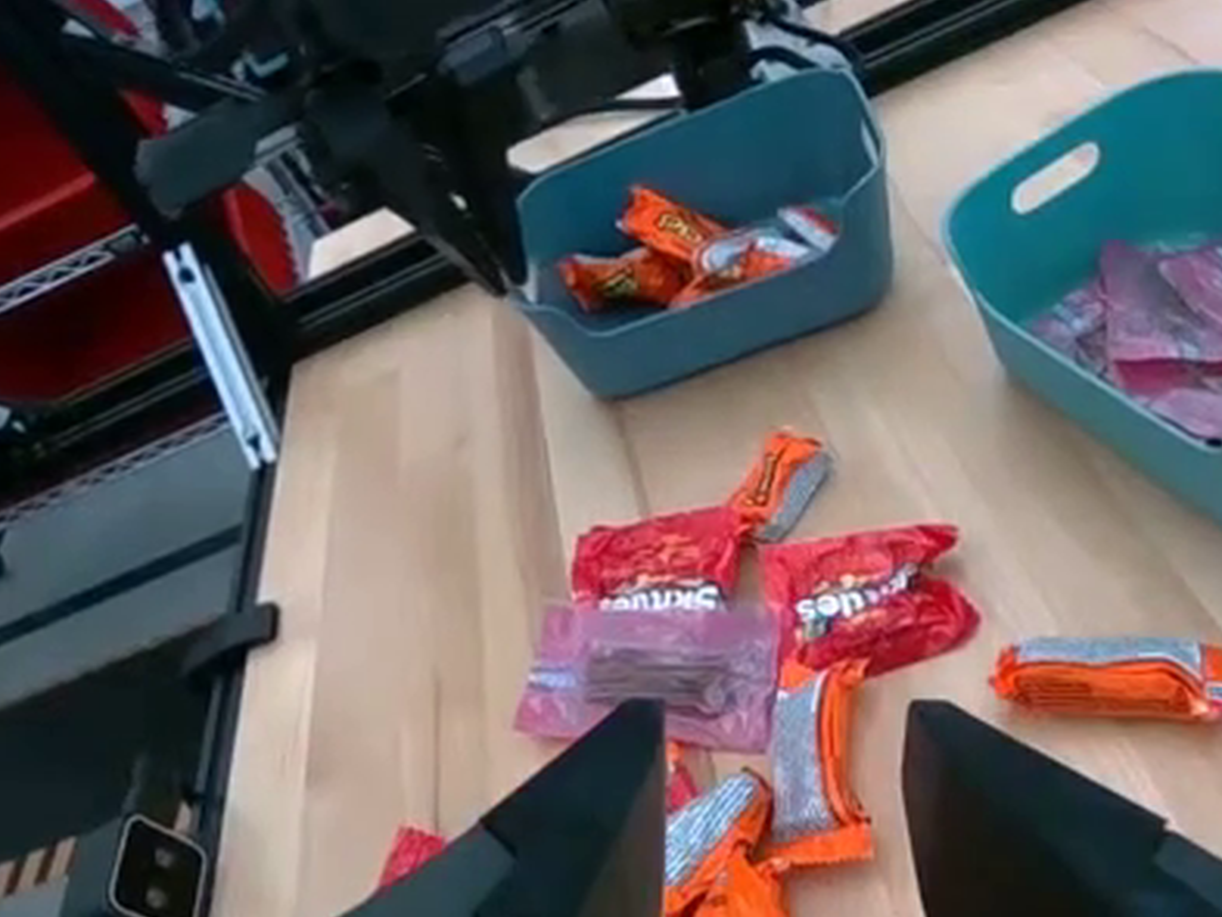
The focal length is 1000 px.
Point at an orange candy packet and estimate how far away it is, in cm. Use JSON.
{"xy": [769, 502], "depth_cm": 44.4}
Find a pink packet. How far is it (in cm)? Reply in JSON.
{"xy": [679, 657], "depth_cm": 41.6}
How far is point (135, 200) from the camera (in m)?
0.631
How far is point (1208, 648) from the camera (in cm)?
34.1
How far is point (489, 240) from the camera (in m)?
0.383
